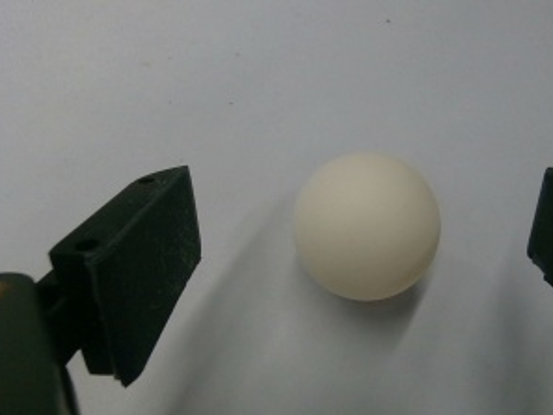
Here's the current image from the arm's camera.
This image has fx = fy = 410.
The true width of the white ball is 37mm.
The white ball lies at roughly 94mm from the camera.
